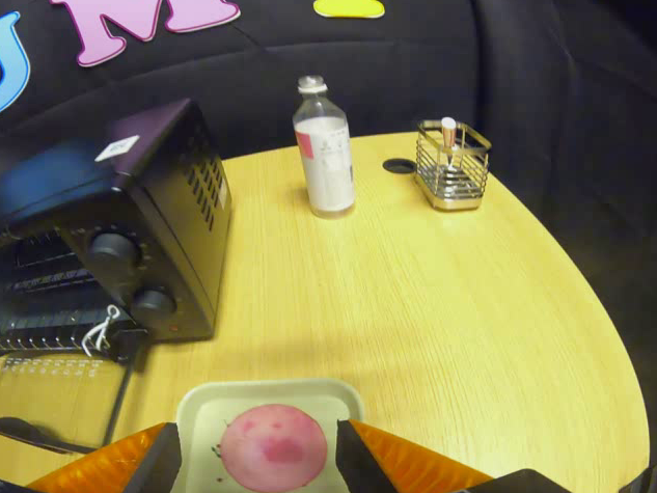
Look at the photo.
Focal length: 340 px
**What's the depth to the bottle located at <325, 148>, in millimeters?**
About 372 millimeters

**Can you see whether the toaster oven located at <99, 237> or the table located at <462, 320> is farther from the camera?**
The table

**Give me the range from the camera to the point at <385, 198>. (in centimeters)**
About 45.5 centimeters

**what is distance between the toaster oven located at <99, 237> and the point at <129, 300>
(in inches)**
About 2.9 inches

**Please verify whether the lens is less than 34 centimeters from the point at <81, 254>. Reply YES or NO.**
YES

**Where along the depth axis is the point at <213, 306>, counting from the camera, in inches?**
About 11.4 inches

